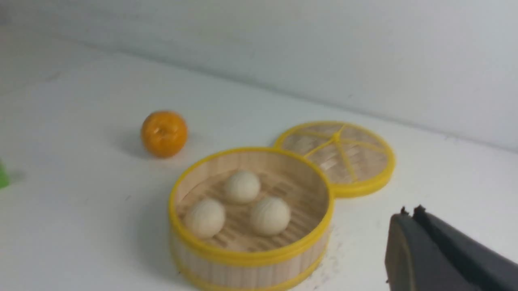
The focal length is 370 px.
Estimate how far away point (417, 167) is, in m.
0.66
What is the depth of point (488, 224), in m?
0.54
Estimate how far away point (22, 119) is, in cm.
82.1
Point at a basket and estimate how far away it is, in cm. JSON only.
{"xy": [243, 256], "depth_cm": 39.4}
